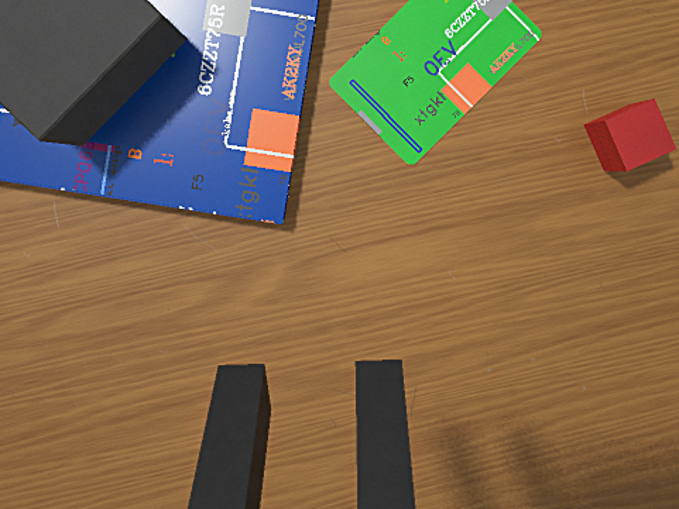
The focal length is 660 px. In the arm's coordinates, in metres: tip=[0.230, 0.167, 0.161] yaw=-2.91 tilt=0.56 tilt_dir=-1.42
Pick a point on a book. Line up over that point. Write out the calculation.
Book: at (182, 116)
Spot straight below the gripper: (322, 259)
Offset right in the image ~ -0.058 m
Offset up in the image ~ 0.065 m
Image right, in the arm's axes = (cos(yaw), sin(yaw)) = (cos(-2.91), sin(-2.91)) = (-0.973, -0.230)
Image up, in the arm's axes = (-sin(yaw), cos(yaw)) = (0.230, -0.973)
Move = offset right * image right + offset up * image up = -0.058 * (-0.973, -0.230) + 0.065 * (0.230, -0.973) = (0.071, -0.050) m
New position = tip + move = (0.230, 0.167) + (0.071, -0.050) = (0.301, 0.117) m
Length of the move = sqrt(0.071**2 + (-0.050)**2) = 0.087 m
Lined up before the move (within 0.02 m)? 0.087 >= 0.02, so no
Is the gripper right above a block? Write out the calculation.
Block: at (630, 136)
Spot straight below the gripper: (322, 259)
Offset right in the image ~ 0.131 m
Offset up in the image ~ 0.050 m
Image right, in the arm's axes = (cos(yaw), sin(yaw)) = (cos(-2.91), sin(-2.91)) = (-0.973, -0.230)
Image up, in the arm's axes = (-sin(yaw), cos(yaw)) = (0.230, -0.973)
Move = offset right * image right + offset up * image up = 0.131 * (-0.973, -0.230) + 0.050 * (0.230, -0.973) = (-0.116, -0.079) m
New position = tip + move = (0.230, 0.167) + (-0.116, -0.079) = (0.114, 0.088) m
Length of the move = sqrt((-0.116)**2 + (-0.079)**2) = 0.140 m
Lined up (within 0.02 m)? 0.140 >= 0.02, so no
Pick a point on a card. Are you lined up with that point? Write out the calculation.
Card: at (435, 58)
Spot straight below the gripper: (322, 259)
Offset right in the image ~ 0.054 m
Offset up in the image ~ 0.089 m
Image right, in the arm's axes = (cos(yaw), sin(yaw)) = (cos(-2.91), sin(-2.91)) = (-0.973, -0.230)
Image up, in the arm's axes = (-sin(yaw), cos(yaw)) = (0.230, -0.973)
Move = offset right * image right + offset up * image up = 0.054 * (-0.973, -0.230) + 0.089 * (0.230, -0.973) = (-0.032, -0.099) m
New position = tip + move = (0.230, 0.167) + (-0.032, -0.099) = (0.198, 0.068) m
Length of the move = sqrt((-0.032)**2 + (-0.099)**2) = 0.104 m
Lined up (within 0.02 m)? 0.104 >= 0.02, so no
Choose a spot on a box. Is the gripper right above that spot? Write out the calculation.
Box: at (64, 41)
Spot straight below the gripper: (322, 259)
Offset right in the image ~ -0.089 m
Offset up in the image ~ 0.089 m
Image right, in the arm's axes = (cos(yaw), sin(yaw)) = (cos(-2.91), sin(-2.91)) = (-0.973, -0.230)
Image up, in the arm's axes = (-sin(yaw), cos(yaw)) = (0.230, -0.973)
Move = offset right * image right + offset up * image up = -0.089 * (-0.973, -0.230) + 0.089 * (0.230, -0.973) = (0.107, -0.066) m
New position = tip + move = (0.230, 0.167) + (0.107, -0.066) = (0.337, 0.101) m
Length of the move = sqrt(0.107**2 + (-0.066)**2) = 0.126 m
Lined up (within 0.02 m)? 0.126 >= 0.02, so no
